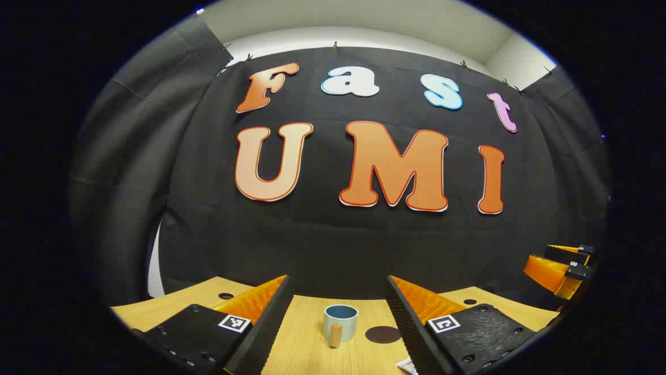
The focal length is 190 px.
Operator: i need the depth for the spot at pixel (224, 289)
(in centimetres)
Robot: Approx. 53.3 centimetres
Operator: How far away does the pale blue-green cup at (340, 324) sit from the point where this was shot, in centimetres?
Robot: Approx. 29.6 centimetres
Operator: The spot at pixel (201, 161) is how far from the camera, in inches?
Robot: Approx. 24.6 inches
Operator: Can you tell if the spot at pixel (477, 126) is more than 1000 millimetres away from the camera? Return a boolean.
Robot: False
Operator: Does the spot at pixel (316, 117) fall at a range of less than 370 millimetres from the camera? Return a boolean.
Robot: False
